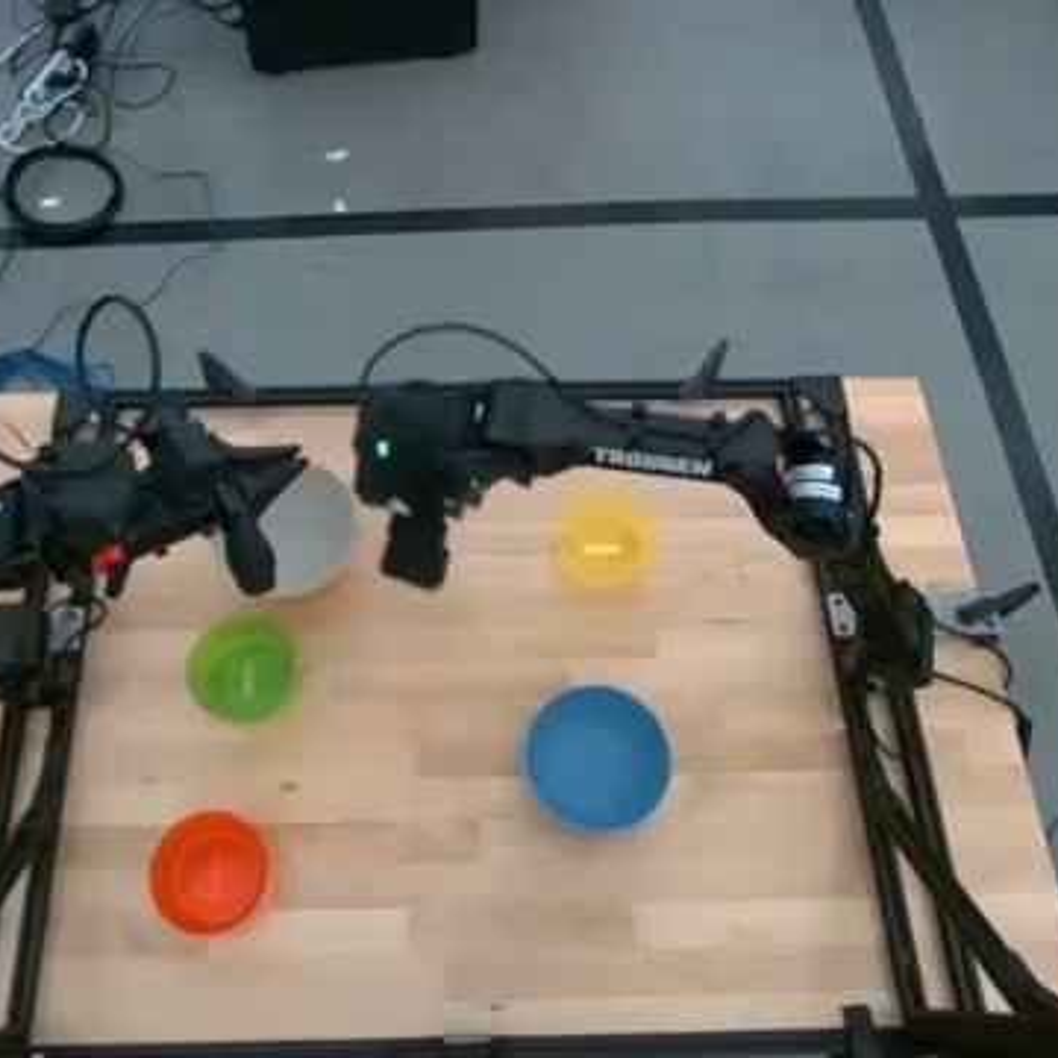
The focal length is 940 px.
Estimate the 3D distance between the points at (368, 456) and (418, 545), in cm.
9.3
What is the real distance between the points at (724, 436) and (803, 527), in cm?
9.4
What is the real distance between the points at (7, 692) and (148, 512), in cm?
33.1
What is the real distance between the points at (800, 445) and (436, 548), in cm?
32.9
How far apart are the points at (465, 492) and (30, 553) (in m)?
0.350
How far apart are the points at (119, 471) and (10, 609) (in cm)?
33.7
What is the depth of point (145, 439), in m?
0.725
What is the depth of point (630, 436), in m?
0.721
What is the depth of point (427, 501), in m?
0.860
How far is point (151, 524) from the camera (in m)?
0.731
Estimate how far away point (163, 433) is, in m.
0.711
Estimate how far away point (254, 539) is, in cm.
72.8
